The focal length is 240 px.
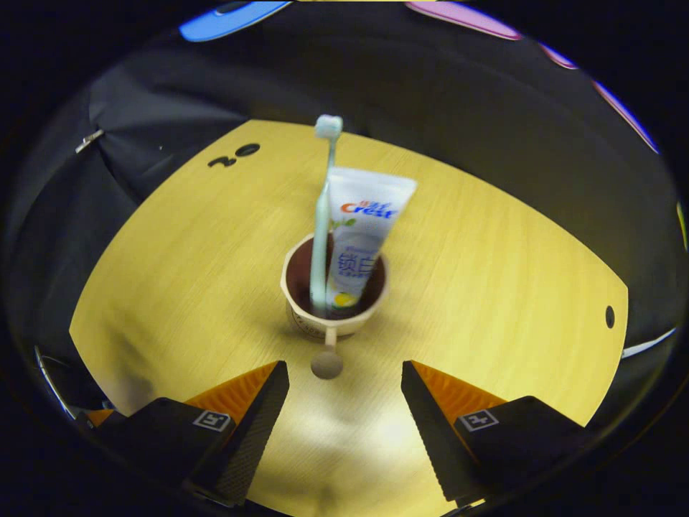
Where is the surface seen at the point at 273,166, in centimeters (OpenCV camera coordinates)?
(-12.5, -18.7, 36.7)

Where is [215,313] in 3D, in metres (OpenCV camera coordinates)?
(-0.162, 0.077, 0.251)

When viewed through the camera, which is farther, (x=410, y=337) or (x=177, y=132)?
(x=177, y=132)

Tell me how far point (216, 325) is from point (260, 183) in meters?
0.258

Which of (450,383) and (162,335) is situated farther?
(162,335)

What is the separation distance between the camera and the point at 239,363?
8.78 inches

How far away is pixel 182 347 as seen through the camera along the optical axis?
22.7 centimetres

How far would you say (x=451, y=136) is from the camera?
0.954 feet

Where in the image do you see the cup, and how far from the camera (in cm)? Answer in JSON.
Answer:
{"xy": [335, 326], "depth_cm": 14.8}

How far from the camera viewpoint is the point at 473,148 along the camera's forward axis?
29.0cm

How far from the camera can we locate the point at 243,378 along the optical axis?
4.27 inches

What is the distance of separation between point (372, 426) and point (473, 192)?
414 millimetres

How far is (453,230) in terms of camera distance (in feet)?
0.983

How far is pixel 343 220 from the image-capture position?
0.134m

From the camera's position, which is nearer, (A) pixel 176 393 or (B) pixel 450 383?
(B) pixel 450 383

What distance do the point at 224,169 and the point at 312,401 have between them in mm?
454

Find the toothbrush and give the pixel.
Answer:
[322, 215]

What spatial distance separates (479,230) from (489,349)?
0.191m

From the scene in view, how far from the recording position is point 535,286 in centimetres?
25.6
